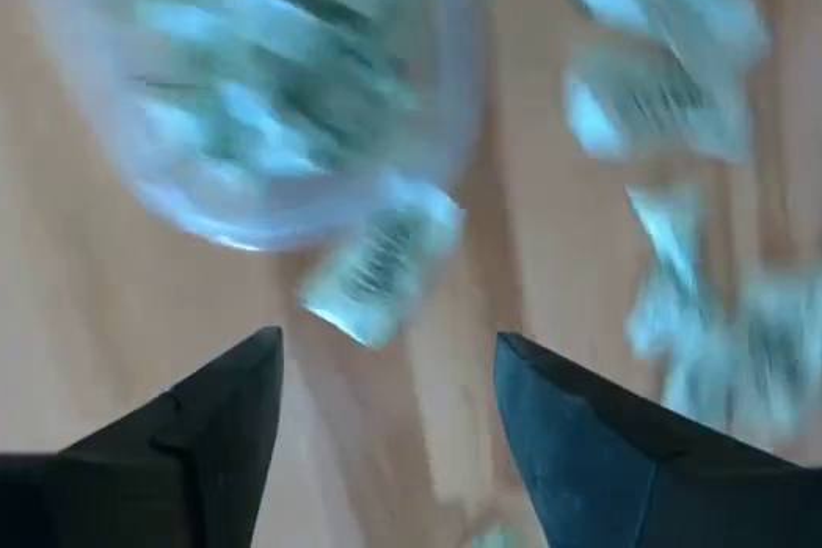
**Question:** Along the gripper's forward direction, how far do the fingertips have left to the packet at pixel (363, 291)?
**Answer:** 0.074 metres along the approach axis.

